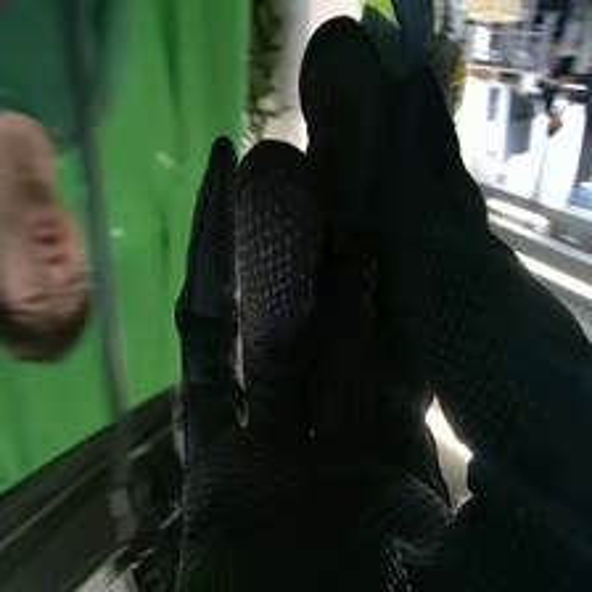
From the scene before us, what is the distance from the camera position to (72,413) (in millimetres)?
1344

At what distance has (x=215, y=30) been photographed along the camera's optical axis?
1154 mm

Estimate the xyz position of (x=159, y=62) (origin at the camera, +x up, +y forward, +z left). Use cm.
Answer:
(47.2, 107.4, 50.3)

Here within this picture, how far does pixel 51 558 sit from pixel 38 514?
0.352m

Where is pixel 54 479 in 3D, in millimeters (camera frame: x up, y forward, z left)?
(-1011, 2863, 2366)

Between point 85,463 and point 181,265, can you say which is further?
point 85,463

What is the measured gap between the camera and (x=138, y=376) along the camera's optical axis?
4.876 ft

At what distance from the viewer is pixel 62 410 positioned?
1.310 m

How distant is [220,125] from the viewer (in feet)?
4.150

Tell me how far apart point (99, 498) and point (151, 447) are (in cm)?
49.2

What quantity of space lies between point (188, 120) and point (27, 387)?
891 millimetres

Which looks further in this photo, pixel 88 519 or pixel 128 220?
pixel 88 519

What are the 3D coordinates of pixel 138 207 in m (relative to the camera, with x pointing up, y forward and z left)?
(0.197, 1.203, 0.648)

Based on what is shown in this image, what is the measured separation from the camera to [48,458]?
1320 millimetres

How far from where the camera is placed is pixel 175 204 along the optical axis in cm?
126.9

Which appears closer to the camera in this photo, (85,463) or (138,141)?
(138,141)

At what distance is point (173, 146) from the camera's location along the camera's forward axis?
1192 mm

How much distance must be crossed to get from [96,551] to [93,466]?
56.0cm

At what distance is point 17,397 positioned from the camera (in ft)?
3.864

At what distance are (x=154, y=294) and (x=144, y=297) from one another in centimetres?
4.4

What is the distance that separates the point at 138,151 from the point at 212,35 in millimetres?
379

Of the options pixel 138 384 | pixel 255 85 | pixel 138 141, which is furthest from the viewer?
pixel 255 85

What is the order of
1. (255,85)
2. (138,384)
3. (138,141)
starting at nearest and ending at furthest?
(138,141) < (138,384) < (255,85)
